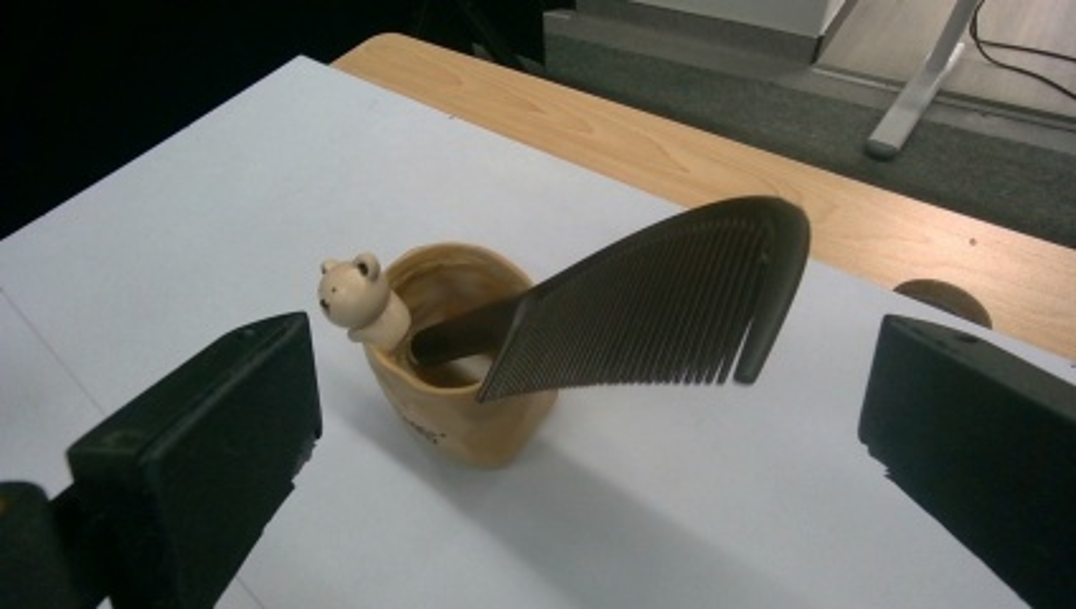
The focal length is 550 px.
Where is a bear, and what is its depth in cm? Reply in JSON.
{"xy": [364, 308], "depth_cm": 20.3}
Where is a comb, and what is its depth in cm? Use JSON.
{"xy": [663, 310], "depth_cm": 11.9}
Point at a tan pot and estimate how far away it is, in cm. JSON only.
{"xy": [450, 277], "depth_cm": 25.3}
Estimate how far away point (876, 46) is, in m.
1.51
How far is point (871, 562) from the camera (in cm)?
21.5
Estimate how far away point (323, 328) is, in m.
0.32
